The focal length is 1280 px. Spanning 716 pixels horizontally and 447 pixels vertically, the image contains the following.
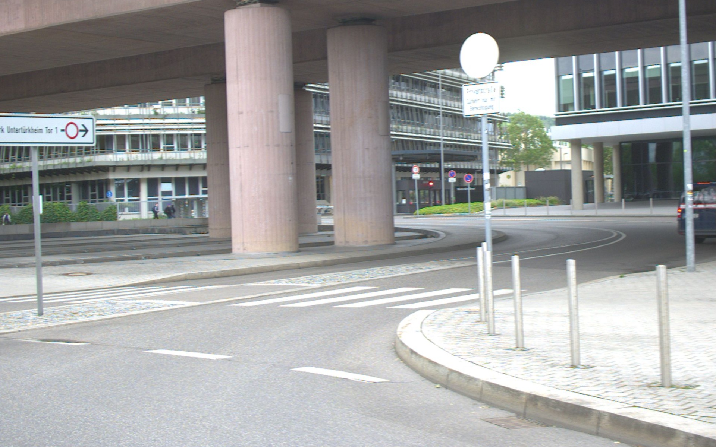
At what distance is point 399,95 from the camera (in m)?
42.0

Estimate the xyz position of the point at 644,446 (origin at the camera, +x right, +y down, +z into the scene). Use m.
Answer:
(1.82, 1.42, 8.04)

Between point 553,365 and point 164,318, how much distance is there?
10.1 m

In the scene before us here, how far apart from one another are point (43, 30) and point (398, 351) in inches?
1288

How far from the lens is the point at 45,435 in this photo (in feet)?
30.4

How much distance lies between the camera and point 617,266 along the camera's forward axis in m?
29.5

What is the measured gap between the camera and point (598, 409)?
349 inches

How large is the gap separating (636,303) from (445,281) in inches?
275

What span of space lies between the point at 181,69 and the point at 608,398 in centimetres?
5406

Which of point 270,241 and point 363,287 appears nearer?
point 363,287

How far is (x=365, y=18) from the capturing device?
41953mm

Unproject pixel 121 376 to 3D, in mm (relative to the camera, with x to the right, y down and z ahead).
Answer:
(-2381, 1596, 12997)

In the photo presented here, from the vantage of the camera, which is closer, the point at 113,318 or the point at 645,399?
the point at 645,399

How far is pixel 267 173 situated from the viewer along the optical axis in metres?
37.8

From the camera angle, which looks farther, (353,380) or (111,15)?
(111,15)

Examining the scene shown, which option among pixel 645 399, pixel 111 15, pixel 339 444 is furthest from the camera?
pixel 111 15

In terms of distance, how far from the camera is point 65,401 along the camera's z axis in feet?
36.7

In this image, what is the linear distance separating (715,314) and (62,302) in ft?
42.6

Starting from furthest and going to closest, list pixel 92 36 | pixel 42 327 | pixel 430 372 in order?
1. pixel 92 36
2. pixel 42 327
3. pixel 430 372

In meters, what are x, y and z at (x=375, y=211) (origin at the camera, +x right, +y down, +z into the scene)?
(0.63, -0.24, 41.52)

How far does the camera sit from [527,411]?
31.1 feet

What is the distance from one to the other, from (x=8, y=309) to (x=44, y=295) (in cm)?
398

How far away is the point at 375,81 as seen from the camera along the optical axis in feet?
136
